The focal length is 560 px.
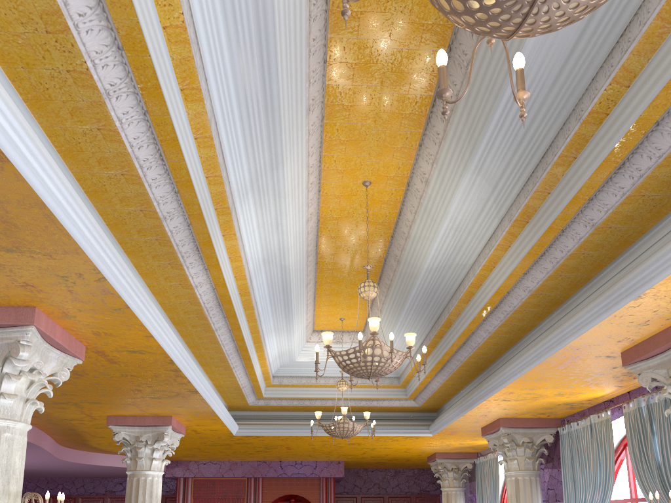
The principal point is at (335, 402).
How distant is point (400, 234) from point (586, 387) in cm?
318

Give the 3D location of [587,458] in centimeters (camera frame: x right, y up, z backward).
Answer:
(379, -85, -845)

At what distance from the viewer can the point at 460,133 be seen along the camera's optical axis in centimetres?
456

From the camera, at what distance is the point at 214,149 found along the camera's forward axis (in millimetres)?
3965

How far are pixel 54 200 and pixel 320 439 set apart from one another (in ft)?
29.4

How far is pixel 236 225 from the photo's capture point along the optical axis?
16.7 ft

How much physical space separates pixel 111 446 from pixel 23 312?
8.77 m

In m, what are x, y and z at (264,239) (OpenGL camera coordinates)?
(-0.74, 1.71, -5.87)

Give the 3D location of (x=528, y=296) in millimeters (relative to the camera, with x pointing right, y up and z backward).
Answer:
(1987, 1091, -5778)

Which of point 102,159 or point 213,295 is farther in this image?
point 213,295

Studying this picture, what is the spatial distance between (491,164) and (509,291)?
5.04 feet

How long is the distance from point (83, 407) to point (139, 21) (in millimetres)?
6721

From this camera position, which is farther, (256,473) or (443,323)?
(256,473)

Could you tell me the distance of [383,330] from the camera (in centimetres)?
916

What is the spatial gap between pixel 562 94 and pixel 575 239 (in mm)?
1224

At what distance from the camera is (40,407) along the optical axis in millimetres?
5105

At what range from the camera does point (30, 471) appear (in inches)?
613

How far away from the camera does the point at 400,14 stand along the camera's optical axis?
3.85 metres

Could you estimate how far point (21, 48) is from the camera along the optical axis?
274cm

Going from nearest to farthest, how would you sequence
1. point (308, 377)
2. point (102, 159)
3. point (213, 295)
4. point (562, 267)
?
point (102, 159)
point (562, 267)
point (213, 295)
point (308, 377)

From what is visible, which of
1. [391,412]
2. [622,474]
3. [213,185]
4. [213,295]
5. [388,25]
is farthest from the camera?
[391,412]

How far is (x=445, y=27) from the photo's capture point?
3.96 m

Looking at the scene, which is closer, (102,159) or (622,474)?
(102,159)
